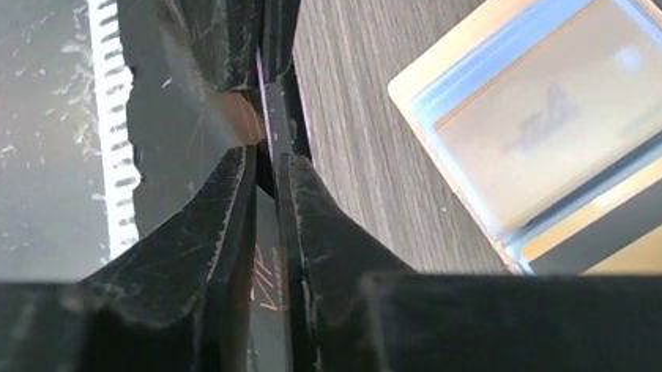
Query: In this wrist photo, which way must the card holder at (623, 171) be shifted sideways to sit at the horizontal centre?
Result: left
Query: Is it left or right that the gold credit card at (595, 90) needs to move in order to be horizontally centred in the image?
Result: left
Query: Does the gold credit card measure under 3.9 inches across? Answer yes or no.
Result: yes
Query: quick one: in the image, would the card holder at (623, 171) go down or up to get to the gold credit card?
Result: up
